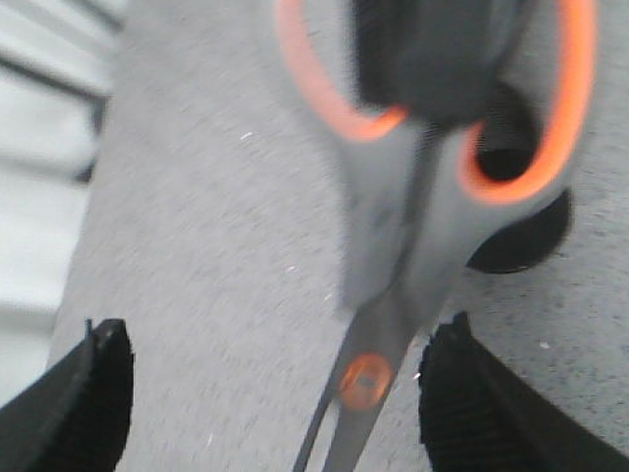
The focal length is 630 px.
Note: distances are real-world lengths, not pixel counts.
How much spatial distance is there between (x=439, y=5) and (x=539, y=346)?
279 mm

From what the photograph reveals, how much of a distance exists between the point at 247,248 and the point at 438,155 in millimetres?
352

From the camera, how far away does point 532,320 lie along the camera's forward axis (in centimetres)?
37.5

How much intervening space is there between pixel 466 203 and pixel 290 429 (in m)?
0.307

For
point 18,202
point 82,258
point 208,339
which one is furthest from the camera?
point 82,258

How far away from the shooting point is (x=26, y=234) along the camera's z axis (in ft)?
1.791

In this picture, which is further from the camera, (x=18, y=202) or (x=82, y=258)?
(x=82, y=258)

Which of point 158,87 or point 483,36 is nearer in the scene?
point 483,36

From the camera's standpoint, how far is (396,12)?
135mm

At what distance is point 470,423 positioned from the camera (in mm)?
96

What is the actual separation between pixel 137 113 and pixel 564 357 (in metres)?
0.436

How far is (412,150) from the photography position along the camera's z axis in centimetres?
15.0

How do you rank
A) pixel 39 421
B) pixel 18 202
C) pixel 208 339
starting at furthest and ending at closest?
pixel 18 202, pixel 208 339, pixel 39 421

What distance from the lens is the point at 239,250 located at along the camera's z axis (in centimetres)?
49.4

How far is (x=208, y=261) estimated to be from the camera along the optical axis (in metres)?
0.506

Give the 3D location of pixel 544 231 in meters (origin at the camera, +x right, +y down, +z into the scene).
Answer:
(0.134, -0.003, 0.379)

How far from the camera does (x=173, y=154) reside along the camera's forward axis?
0.564 metres

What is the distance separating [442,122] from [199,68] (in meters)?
0.478

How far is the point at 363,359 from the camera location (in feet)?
0.664

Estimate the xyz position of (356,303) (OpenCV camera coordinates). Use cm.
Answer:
(1.2, 1.9, 18.7)

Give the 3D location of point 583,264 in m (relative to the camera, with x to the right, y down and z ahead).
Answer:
(0.151, 0.016, 0.370)

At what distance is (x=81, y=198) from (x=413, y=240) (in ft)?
1.672

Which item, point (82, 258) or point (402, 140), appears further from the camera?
point (82, 258)
